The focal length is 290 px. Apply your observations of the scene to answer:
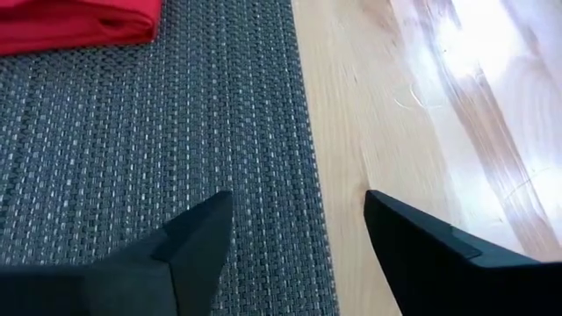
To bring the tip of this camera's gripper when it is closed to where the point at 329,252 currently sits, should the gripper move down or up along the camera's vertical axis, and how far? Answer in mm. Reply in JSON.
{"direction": "down", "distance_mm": 28}

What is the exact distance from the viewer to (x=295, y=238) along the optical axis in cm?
14.5

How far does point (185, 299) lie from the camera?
67 millimetres

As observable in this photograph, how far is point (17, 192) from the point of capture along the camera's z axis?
14.3 centimetres

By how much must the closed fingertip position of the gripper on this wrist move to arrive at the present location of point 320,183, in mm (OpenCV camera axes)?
(11, -5, 47)

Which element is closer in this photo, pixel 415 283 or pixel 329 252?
pixel 415 283

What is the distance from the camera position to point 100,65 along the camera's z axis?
0.18 m

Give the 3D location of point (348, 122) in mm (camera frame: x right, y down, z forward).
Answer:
(40, -22, 173)

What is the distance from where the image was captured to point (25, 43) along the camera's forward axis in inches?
6.41

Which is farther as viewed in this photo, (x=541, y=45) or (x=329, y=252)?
(x=541, y=45)

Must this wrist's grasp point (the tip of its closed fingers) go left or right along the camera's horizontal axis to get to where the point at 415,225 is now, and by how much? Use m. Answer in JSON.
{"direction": "right", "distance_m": 0.025}

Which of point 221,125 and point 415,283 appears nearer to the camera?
point 415,283

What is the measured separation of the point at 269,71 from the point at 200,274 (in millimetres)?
139

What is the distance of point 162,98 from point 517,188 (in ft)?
0.71

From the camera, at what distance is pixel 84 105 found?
0.17 m

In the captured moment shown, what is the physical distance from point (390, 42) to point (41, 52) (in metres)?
0.23

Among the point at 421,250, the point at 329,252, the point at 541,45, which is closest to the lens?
the point at 421,250

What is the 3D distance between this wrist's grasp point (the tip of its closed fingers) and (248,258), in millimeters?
50

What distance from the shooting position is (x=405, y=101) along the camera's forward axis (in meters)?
0.18

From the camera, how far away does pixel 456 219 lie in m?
0.15

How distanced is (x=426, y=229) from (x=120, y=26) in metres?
0.19

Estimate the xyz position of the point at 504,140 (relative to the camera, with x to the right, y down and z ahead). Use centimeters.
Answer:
(13.9, -1.1, 17.6)

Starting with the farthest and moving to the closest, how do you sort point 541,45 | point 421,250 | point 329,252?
point 541,45, point 329,252, point 421,250

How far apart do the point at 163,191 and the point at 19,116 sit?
0.316ft

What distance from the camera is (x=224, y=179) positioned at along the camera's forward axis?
154 millimetres

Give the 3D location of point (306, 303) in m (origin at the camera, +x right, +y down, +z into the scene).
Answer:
(0.012, 0.068, 0.134)

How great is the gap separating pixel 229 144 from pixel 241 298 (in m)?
0.08
